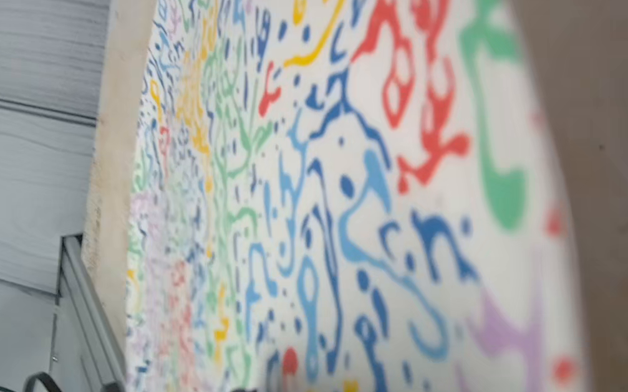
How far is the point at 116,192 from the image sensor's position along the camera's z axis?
36.1 cm

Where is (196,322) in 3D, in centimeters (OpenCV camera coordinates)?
(-4.3, 4.3, 16.2)

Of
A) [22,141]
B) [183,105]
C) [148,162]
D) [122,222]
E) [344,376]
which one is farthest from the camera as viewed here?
[22,141]

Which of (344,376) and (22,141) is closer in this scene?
(344,376)

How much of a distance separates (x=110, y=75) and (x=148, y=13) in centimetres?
9.4

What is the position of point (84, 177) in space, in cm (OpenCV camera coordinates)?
(-24.5, -2.1, 45.6)

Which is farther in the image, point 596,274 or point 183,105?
point 183,105

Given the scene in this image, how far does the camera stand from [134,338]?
0.243 m

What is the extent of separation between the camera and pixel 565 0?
0.094m

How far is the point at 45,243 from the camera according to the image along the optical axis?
0.469 metres

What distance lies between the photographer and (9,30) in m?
0.364

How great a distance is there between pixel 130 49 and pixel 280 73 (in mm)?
276

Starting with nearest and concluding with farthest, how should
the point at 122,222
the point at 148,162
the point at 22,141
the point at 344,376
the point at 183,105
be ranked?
the point at 344,376 → the point at 183,105 → the point at 148,162 → the point at 122,222 → the point at 22,141

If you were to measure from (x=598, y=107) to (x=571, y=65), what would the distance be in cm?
1.1

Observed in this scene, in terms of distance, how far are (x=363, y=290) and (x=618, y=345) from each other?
0.213ft

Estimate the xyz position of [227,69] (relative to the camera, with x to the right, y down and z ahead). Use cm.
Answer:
(-2.7, -3.8, 13.1)

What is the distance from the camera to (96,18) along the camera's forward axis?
0.395 metres

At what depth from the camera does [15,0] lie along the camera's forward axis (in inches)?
14.09

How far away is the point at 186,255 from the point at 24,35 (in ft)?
1.070

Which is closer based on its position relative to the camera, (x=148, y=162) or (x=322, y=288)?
(x=322, y=288)

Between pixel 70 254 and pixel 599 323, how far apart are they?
49.2 cm

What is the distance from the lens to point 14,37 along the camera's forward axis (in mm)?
369

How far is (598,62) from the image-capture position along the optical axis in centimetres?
9.1
